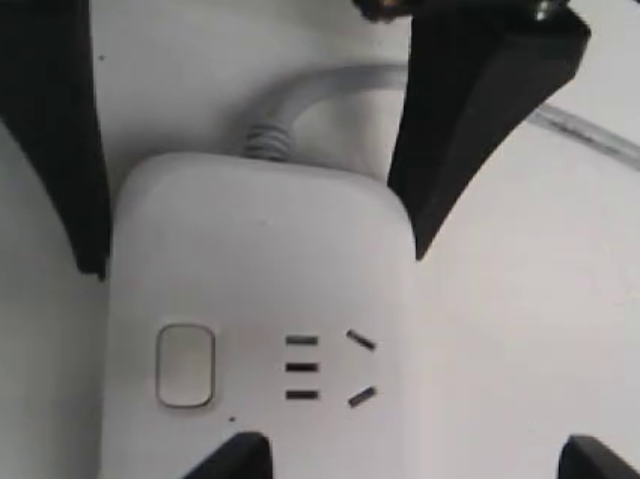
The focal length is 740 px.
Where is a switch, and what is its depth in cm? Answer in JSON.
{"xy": [185, 345], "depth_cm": 15.9}
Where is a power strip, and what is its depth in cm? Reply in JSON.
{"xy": [262, 292], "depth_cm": 16.7}
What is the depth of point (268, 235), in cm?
17.1
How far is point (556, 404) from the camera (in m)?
0.22
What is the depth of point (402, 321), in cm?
17.9
